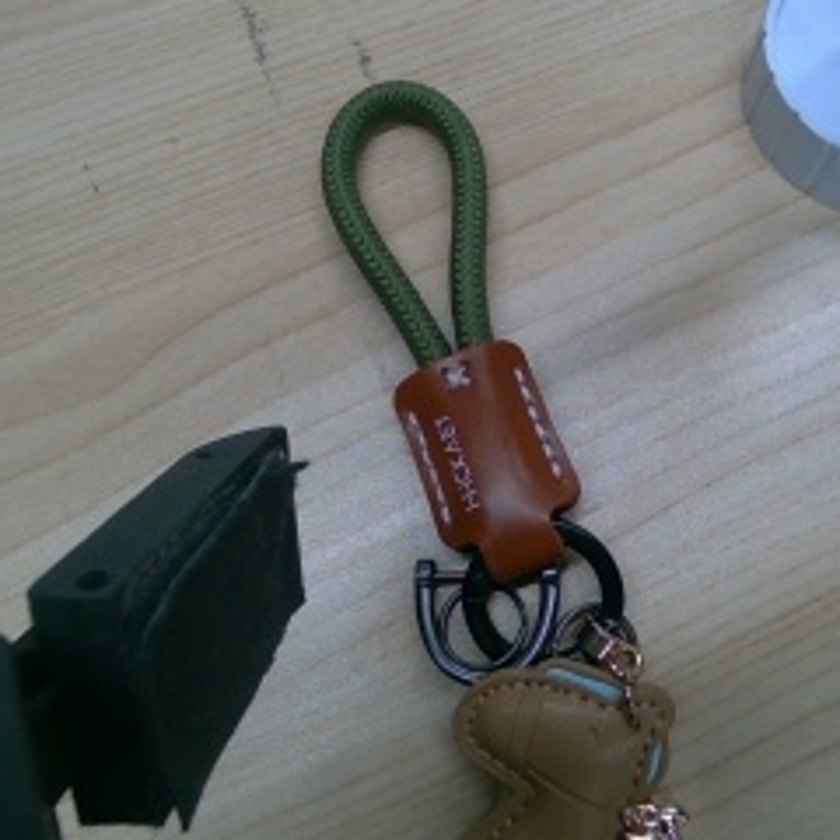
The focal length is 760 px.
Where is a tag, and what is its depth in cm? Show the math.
Location: (491, 460)
Edges: (445, 361), (537, 573)
Size in the image = √((537 - 445)² + (573 - 361)²) = 231 px
Real size ≈ 4.0 cm
Distance from the camera = focal length · real size / size in the image = 760 · 4.0 / 231 = 13.2 cm
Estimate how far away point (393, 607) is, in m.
0.134
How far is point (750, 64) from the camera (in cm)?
15.5
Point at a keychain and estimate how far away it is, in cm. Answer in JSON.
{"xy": [565, 722], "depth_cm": 11.8}
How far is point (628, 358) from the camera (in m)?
0.145
